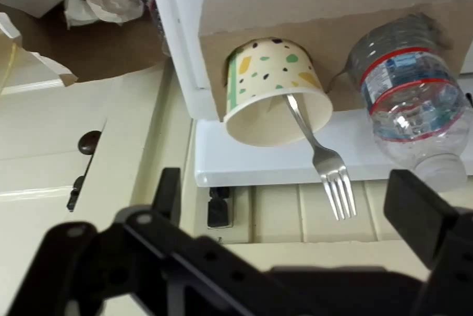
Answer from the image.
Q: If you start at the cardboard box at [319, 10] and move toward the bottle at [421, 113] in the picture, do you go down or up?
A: down
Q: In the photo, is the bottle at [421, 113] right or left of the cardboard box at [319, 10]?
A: right
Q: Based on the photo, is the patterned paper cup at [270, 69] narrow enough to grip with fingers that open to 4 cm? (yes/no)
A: No
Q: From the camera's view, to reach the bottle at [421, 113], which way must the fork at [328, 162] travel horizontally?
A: right
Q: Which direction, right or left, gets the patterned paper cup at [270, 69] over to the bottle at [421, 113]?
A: right
